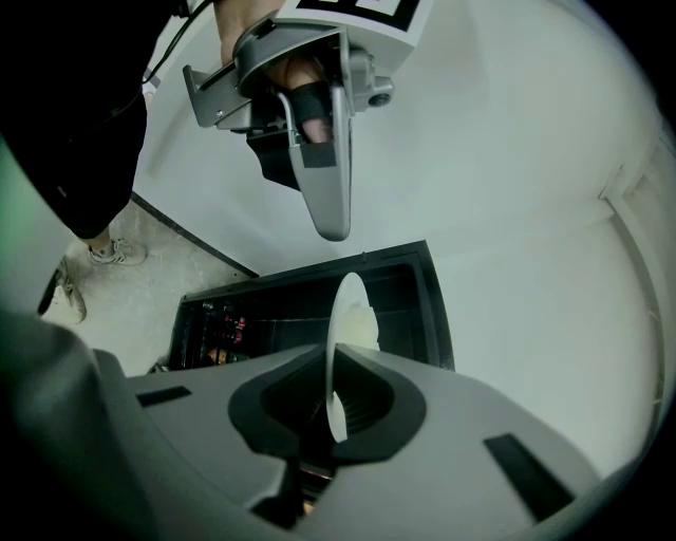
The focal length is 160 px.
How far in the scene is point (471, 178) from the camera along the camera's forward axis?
0.43m

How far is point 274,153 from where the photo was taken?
0.378 ft

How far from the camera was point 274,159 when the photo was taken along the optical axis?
11.9 centimetres

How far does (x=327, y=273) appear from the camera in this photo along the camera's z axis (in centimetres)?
29.9

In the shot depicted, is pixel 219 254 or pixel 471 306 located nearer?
pixel 471 306

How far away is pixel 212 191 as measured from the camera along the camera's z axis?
1.663 feet

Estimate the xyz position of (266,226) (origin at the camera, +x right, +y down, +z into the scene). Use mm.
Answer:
(-325, -192, 677)

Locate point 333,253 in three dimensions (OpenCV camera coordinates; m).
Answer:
(-0.026, -0.083, 0.830)

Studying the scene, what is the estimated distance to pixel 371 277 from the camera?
0.29 m

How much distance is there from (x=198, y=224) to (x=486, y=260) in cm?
139.7

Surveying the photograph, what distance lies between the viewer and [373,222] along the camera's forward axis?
25.48 inches

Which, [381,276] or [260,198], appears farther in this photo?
[260,198]

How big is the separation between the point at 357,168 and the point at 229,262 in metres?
0.91

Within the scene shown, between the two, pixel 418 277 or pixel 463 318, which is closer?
pixel 418 277

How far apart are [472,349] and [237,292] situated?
2.728 ft

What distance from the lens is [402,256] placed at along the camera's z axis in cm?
25.2

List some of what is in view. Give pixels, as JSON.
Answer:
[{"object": "plate", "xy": [348, 318]}]

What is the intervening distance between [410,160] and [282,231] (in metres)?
0.59
